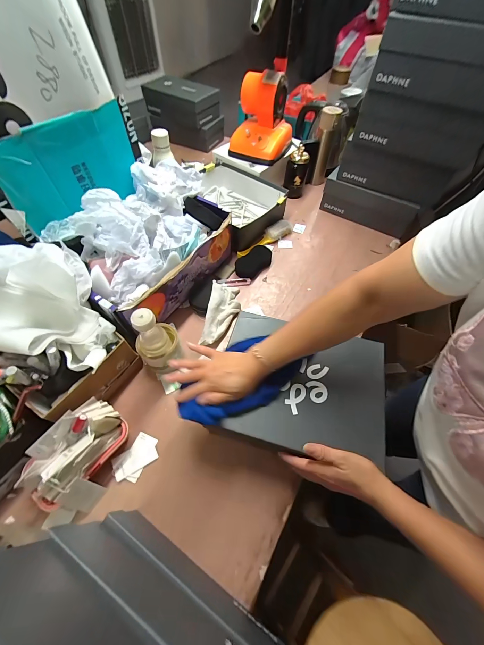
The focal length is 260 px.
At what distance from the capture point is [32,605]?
18.3 cm

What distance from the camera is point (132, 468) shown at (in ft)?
1.592

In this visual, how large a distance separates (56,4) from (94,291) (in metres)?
0.468

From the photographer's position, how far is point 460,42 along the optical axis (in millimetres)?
522

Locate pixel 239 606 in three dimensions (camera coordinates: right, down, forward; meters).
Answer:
(-0.004, 0.424, 0.382)

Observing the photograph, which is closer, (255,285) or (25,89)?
(25,89)

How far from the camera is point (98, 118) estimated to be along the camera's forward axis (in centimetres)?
55.3

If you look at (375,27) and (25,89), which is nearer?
(25,89)

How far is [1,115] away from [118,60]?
6.626ft

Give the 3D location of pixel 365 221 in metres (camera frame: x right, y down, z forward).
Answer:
(0.419, -0.345, 0.870)

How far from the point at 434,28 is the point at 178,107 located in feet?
2.814

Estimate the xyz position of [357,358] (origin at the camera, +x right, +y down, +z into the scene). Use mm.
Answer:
(224, 70, 498)

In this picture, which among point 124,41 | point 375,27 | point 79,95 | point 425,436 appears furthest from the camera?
point 124,41

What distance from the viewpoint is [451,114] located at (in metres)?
0.592

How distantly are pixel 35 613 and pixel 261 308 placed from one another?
1.966ft

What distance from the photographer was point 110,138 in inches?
23.29

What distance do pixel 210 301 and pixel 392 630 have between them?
0.703m

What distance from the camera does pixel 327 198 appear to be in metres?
0.896

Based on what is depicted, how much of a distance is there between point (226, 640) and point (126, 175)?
874 mm

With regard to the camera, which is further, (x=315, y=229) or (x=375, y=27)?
(x=375, y=27)

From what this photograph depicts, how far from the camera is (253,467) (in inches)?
18.67

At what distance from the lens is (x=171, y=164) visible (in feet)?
2.250

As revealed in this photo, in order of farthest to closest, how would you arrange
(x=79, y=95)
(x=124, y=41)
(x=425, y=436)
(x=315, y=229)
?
(x=124, y=41) → (x=315, y=229) → (x=79, y=95) → (x=425, y=436)
